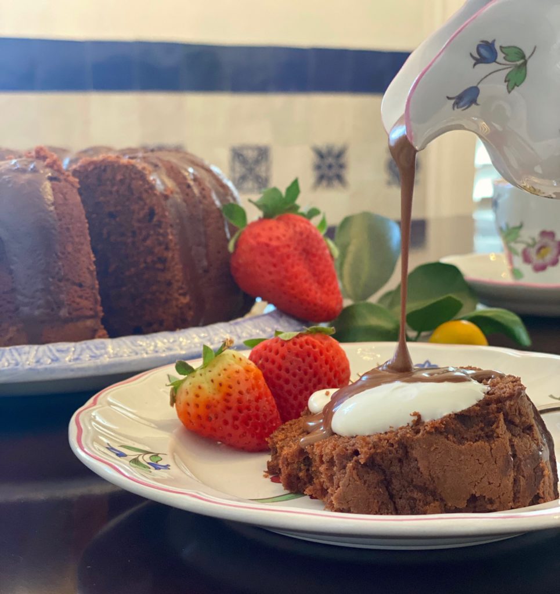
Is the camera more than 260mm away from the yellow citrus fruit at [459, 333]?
Yes.
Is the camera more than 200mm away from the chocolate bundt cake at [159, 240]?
Yes.
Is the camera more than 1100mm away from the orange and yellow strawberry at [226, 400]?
No.
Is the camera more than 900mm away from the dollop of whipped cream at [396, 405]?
No.
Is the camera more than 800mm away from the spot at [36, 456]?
No.
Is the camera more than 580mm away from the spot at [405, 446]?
No.
